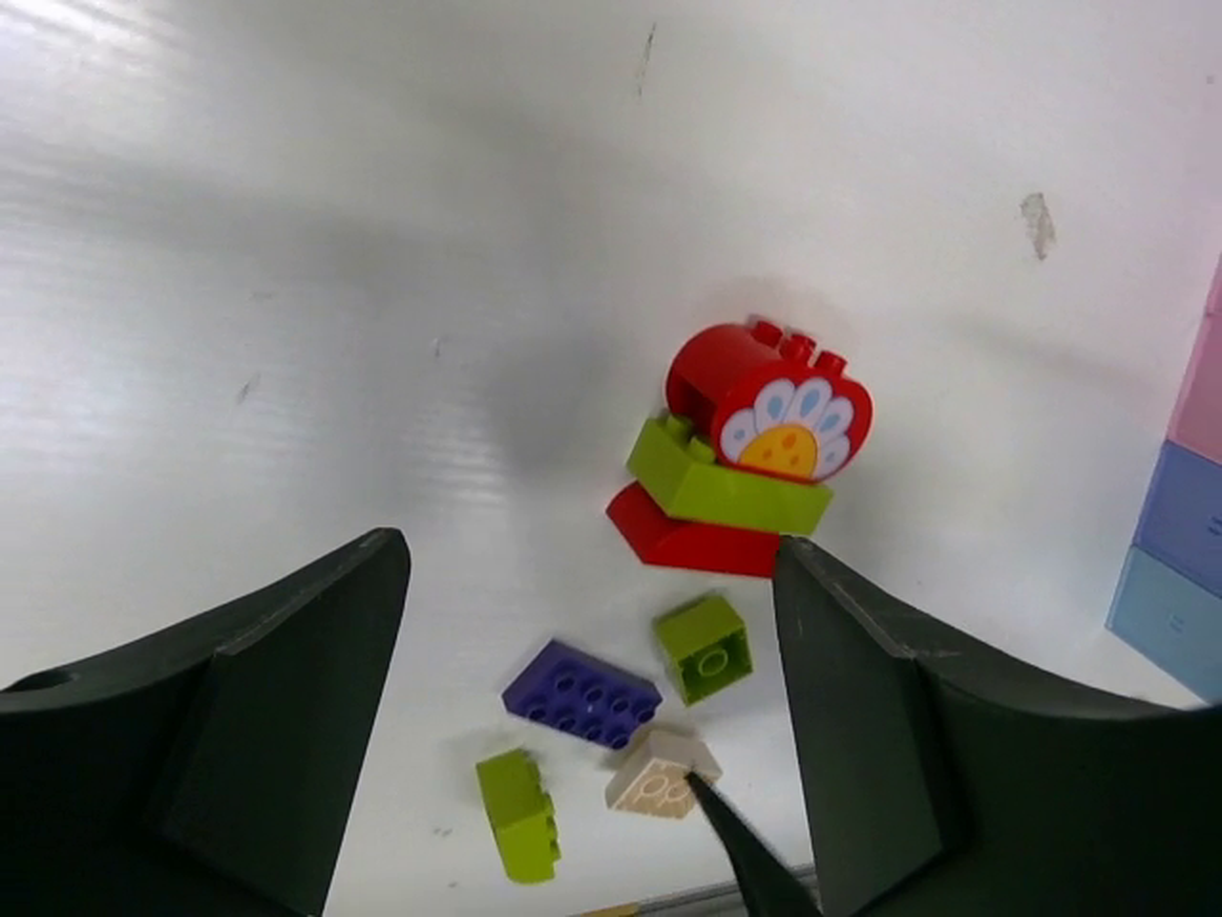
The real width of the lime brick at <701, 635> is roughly 1.3 in.
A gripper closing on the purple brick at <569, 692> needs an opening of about 1.3 in.
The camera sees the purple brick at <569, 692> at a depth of 11.2 in.
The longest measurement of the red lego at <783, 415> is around 2.7 in.
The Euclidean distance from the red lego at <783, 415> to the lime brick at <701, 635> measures 4.0 in.
